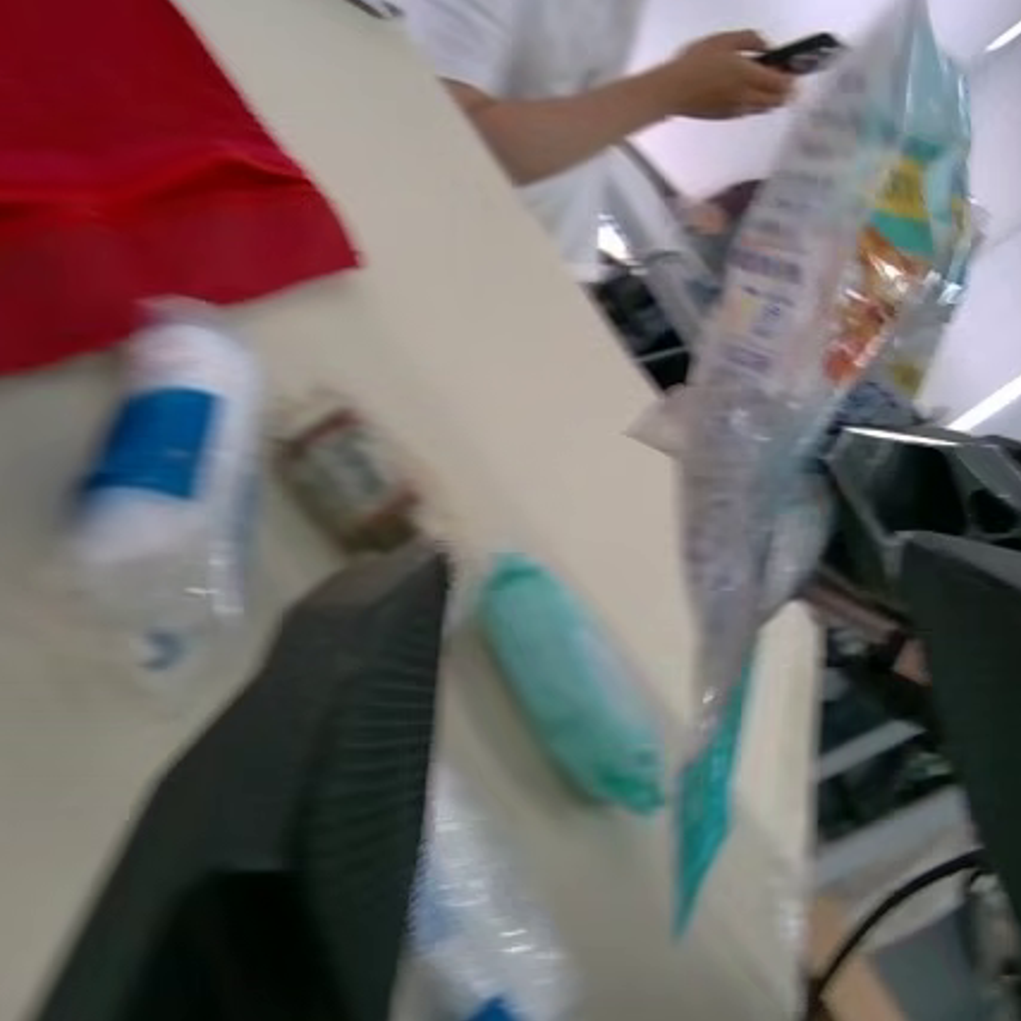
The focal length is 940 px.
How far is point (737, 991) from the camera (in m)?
0.323
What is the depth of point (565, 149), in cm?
90.1
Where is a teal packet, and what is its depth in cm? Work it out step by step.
Position in the image: (570, 677)
Endpoints: (504, 553), (642, 813)
Size in pixels = √((642 − 504)² + (813 − 553)²) = 294 px
Physical size ≈ 10.1 cm
Depth = focal length × physical size ÷ size in pixels = 940 × 10.1 ÷ 294 = 32.3 cm
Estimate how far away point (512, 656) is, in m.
0.306
